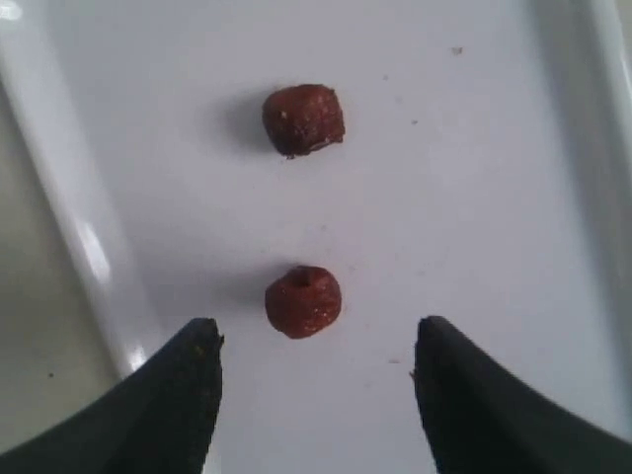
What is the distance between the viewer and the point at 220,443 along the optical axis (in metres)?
0.200

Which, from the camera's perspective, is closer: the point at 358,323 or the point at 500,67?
the point at 500,67

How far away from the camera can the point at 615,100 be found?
0.472 feet

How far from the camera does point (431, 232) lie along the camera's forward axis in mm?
166

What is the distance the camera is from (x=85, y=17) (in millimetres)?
173

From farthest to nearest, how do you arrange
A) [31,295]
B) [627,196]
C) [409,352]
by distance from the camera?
[31,295]
[409,352]
[627,196]

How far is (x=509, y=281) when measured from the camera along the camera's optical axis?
0.540ft

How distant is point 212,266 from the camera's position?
0.602 ft

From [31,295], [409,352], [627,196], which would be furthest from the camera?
[31,295]

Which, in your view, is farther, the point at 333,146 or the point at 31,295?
the point at 31,295

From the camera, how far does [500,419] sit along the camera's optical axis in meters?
0.074

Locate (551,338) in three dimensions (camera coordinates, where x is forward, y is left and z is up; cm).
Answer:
(16.6, -8.0, -4.1)

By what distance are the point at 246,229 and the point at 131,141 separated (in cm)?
5.3

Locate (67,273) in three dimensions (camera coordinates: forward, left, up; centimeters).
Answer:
(19.7, 9.9, -2.3)

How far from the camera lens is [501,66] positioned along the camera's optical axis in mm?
152

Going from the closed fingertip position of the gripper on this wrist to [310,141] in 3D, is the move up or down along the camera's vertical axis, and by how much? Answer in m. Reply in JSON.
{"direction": "up", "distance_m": 0.057}

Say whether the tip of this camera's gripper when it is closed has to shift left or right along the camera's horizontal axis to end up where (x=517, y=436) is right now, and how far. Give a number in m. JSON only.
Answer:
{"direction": "right", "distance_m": 0.027}

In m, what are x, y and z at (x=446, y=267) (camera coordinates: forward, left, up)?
(0.167, -0.046, -0.017)

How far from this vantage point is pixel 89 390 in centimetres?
20.7

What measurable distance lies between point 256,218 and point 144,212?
0.144ft

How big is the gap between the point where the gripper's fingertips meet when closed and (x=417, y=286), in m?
0.062

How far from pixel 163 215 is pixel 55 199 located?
42 mm

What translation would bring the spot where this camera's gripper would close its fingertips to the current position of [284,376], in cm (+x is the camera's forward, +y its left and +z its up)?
(6.8, 1.3, -2.8)

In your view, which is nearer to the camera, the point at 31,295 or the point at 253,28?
the point at 253,28

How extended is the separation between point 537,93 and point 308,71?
7.2 centimetres

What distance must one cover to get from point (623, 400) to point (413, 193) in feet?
0.328

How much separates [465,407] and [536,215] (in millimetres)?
92
